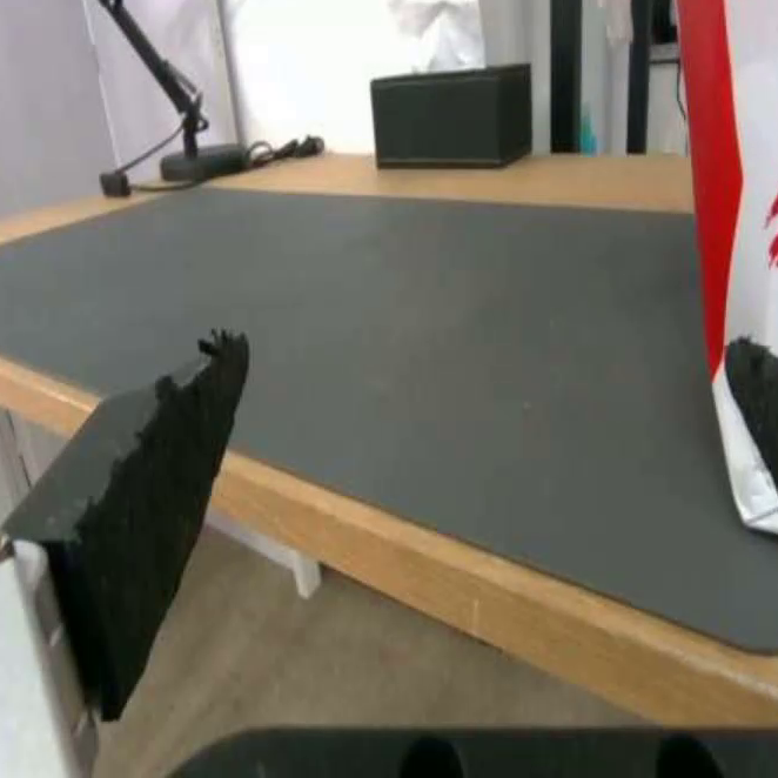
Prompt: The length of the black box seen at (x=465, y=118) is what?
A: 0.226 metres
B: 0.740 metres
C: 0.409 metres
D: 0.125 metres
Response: A: 0.226 metres

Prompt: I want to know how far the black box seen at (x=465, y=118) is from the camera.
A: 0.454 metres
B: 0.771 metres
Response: B: 0.771 metres

